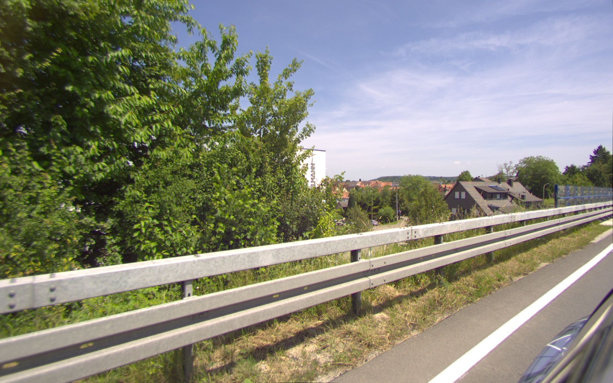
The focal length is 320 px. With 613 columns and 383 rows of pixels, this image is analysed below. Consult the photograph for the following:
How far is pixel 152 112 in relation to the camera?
22.3ft

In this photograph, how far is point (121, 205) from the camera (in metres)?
5.23

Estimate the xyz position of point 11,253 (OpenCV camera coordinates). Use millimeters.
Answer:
(-3759, 823, 4103)

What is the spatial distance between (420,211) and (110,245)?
31.3 meters

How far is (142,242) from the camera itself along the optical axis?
5.27 meters

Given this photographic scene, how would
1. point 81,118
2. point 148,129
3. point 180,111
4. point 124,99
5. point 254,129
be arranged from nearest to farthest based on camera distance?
1. point 81,118
2. point 124,99
3. point 148,129
4. point 180,111
5. point 254,129

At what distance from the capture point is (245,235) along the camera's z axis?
6.09 m

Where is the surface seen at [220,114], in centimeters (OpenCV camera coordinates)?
(-190, -164, 735)

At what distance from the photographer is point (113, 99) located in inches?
212

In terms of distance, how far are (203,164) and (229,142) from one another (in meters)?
0.70

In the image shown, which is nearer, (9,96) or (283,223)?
(9,96)

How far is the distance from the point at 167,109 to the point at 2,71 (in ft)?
9.69

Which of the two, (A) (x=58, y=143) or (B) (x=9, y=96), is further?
(A) (x=58, y=143)

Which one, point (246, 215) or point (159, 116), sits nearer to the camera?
point (246, 215)

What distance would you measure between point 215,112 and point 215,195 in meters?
2.71

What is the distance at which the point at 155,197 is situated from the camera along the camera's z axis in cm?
551

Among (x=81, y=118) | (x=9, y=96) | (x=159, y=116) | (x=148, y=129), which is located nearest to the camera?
(x=9, y=96)

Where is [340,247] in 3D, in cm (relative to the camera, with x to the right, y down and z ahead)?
(636, 955, 5279)

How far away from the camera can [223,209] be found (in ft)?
19.8

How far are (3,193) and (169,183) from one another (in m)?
2.22

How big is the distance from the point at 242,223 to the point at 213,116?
305 cm

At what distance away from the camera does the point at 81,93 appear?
4735 millimetres

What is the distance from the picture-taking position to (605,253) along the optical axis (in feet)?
23.8
